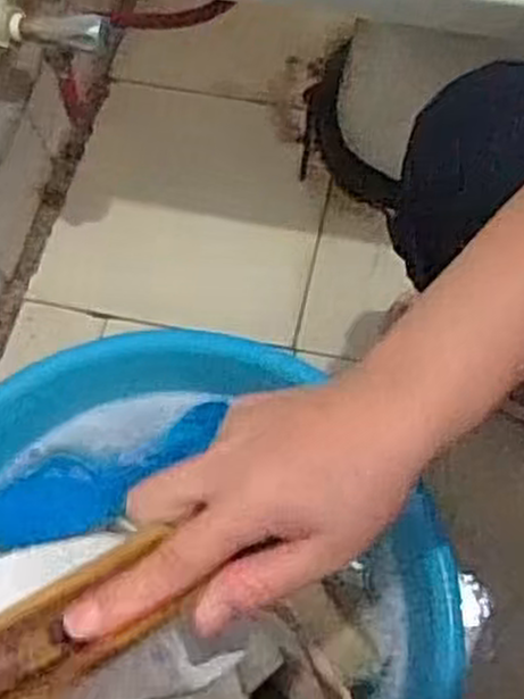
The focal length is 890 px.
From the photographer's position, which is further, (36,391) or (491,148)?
(36,391)

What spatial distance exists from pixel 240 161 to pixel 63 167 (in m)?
0.20

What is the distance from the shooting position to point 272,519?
1.183 ft

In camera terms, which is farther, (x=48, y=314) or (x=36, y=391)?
(x=48, y=314)

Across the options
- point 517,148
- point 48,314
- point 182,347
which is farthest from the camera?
point 48,314

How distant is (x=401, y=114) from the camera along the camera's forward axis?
90.6 cm

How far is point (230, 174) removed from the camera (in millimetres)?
1027

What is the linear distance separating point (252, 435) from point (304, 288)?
2.049 feet

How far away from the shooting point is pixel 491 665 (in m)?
0.83

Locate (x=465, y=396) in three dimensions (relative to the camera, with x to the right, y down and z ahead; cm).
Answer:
(8.6, 1.9, 38.0)

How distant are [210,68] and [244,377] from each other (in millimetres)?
507

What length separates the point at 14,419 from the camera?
79.4 cm

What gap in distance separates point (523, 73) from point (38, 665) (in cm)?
38.9

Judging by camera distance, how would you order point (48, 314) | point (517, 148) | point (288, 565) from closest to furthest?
point (288, 565) < point (517, 148) < point (48, 314)

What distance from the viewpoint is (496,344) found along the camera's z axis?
1.251ft

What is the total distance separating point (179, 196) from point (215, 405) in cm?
29.4

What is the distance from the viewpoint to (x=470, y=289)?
15.74 inches

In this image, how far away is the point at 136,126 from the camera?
104.7 centimetres

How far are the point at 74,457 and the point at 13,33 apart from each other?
367 mm

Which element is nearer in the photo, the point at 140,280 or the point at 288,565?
the point at 288,565

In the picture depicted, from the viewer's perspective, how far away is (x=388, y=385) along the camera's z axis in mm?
387

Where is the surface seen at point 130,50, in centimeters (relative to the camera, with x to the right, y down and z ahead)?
(-16.4, -36.8, 107.5)

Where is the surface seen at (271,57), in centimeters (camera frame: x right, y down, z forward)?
(1.0, -37.6, 111.4)
